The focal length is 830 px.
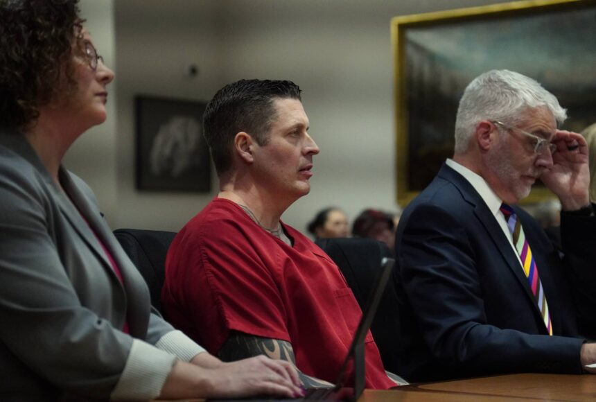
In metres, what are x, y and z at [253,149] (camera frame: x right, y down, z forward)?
(-0.13, -0.15, 2.44)

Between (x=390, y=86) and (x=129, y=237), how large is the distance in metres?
5.62

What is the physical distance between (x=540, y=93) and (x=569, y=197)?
40cm

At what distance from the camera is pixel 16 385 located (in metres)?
1.56

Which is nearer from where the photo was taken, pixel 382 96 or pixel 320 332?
pixel 320 332

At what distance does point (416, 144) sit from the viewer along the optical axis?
7484 millimetres

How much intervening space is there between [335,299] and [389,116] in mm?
5439

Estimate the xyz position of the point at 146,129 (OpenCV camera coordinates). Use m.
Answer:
(-1.40, -0.67, 7.71)

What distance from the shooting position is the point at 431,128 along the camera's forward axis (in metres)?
7.43

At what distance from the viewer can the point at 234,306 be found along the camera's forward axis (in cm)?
207

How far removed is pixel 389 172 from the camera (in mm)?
7652

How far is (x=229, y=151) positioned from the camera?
8.12ft

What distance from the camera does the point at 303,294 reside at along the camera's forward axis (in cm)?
223

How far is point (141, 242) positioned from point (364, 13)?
5.85 meters

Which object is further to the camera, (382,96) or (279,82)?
(382,96)

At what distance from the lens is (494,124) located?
2.96 metres

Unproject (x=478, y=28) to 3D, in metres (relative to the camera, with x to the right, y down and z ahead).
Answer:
(1.57, -1.50, 7.23)

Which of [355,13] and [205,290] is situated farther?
[355,13]

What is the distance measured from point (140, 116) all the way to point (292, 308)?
572 centimetres

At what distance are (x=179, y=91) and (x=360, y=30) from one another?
184 centimetres

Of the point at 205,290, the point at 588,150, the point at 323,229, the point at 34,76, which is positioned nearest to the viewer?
the point at 34,76

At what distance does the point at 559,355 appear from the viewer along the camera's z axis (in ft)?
7.72

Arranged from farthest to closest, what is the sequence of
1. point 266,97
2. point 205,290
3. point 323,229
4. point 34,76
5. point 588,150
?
point 323,229
point 588,150
point 266,97
point 205,290
point 34,76
